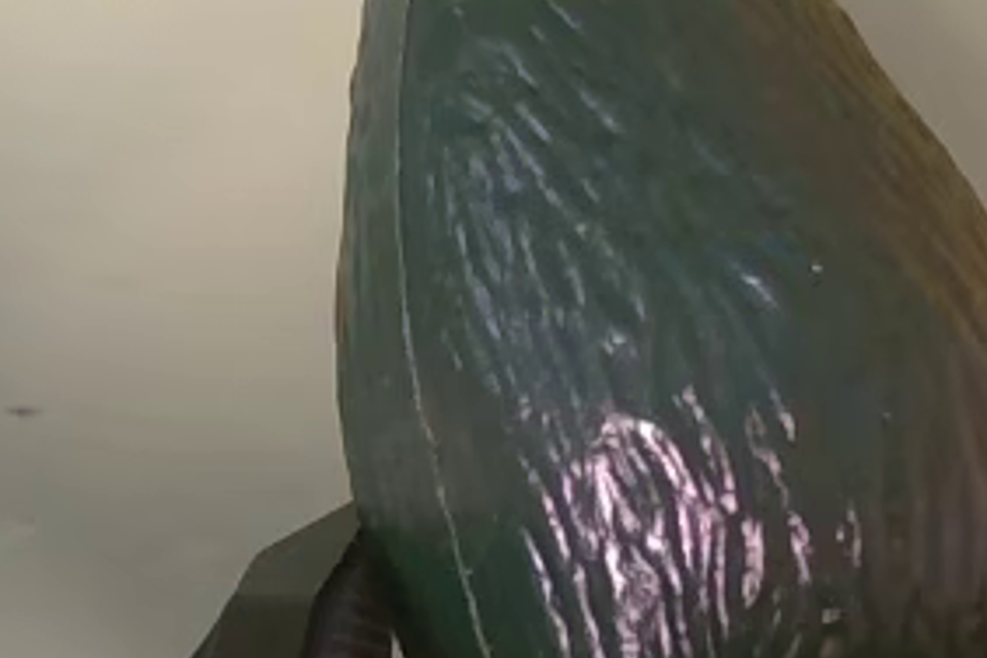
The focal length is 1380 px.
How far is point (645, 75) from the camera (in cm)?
10.4
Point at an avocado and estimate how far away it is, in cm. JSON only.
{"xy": [722, 470], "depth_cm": 10.0}
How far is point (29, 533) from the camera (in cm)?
14.9
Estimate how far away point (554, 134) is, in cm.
10.4
